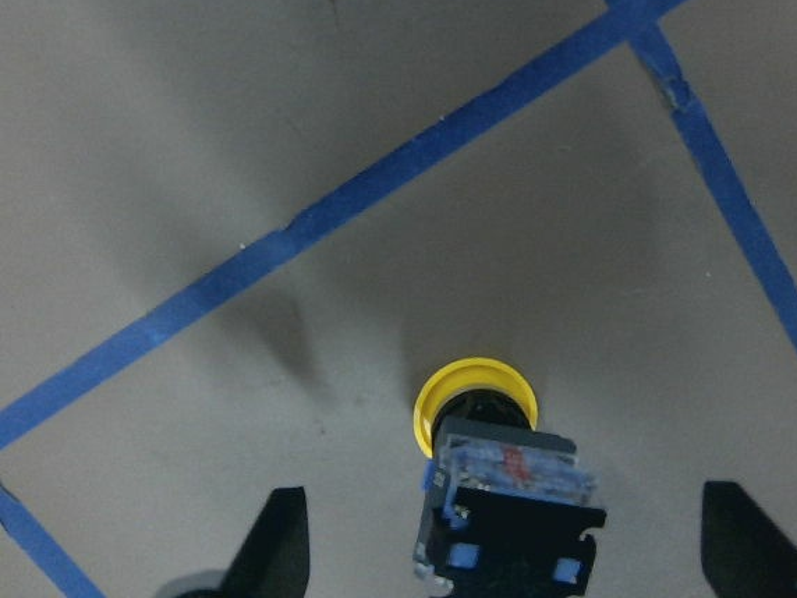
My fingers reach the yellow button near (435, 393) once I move 2 centimeters to the left, 1 centimeter up and 4 centimeters forward.
